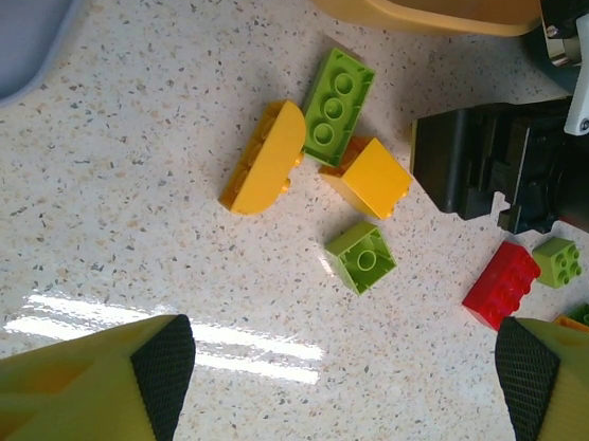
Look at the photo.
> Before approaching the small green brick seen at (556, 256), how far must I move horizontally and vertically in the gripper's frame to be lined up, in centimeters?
Aligning the claw with the small green brick seen at (556, 256) in the tool frame takes 17.6 centimeters right and 13.4 centimeters down.
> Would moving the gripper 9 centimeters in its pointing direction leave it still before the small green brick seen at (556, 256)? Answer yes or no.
Yes
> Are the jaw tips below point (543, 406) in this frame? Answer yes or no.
No.
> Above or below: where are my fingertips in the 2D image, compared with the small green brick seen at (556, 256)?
The fingertips appear below the small green brick seen at (556, 256) in the 2D image.
